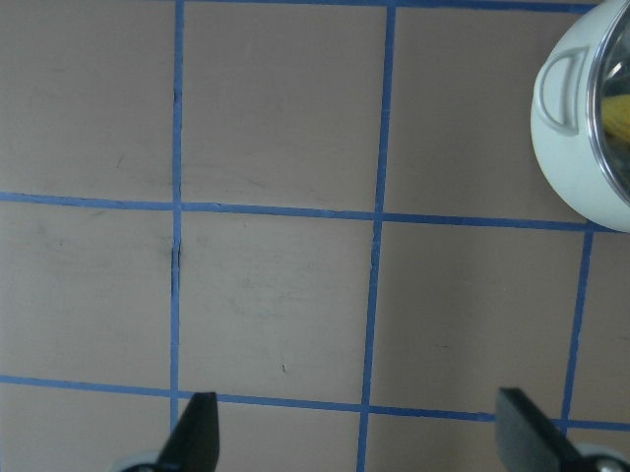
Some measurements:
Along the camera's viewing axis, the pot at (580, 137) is 40 cm out.
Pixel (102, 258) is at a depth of 56 cm.
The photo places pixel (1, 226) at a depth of 56 cm.
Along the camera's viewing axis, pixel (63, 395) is 59 cm out.
